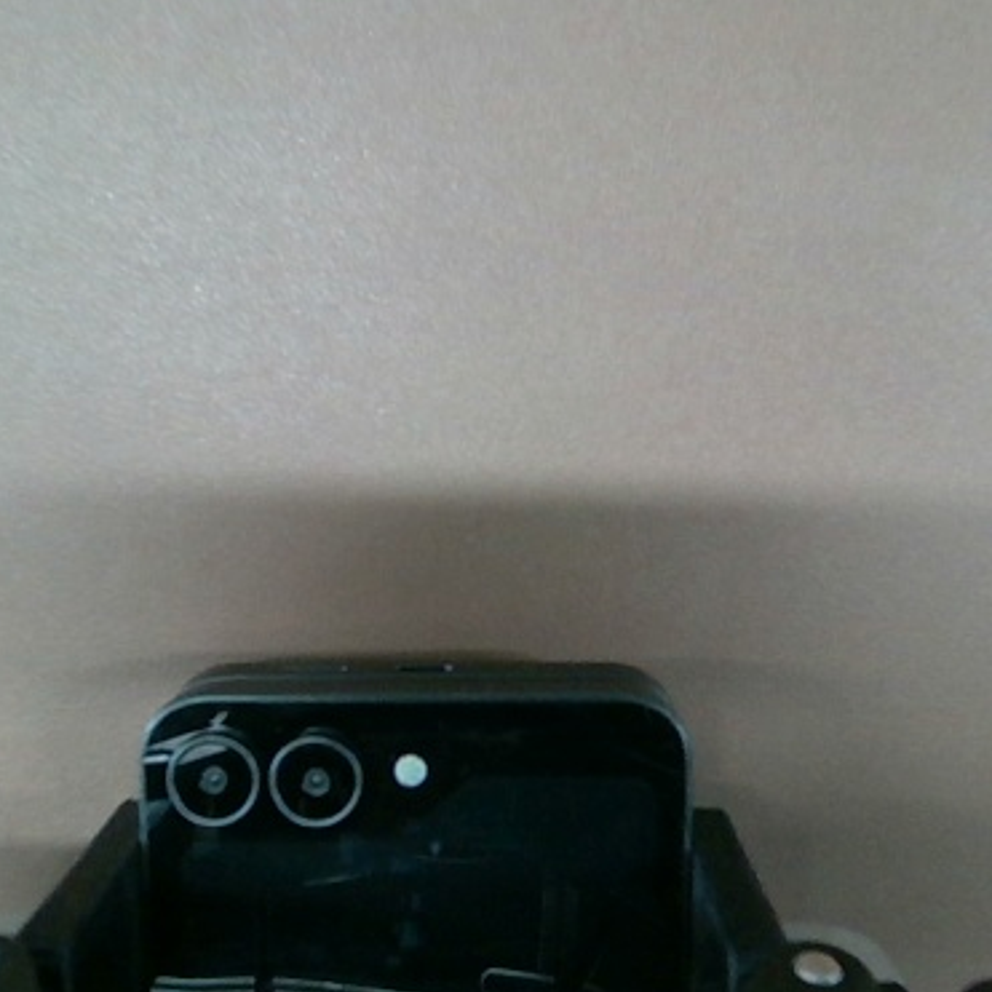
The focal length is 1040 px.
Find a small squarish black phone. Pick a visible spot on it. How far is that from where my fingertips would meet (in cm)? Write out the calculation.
Where the fingertips would meet: pixel (424, 844), depth ~ 16.4 cm
Small squarish black phone: pixel (418, 862), depth ~ 13.3 cm
Ahead = object depth - fingertip depth = 13.3 - 16.4 = -3.1 cm
Right of the fingertips ~ 0.1 cm
Down from the fingertips ~ -1.0 cm
Distance = sqrt(ahead**2 + right**2 + down**2) = sqrt((-3.1)**2 + 0.1**2 + (-1.0)**2) = 3.3 cm
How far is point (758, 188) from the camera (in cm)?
15.9
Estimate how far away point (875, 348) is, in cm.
16.2
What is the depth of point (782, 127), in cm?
15.9
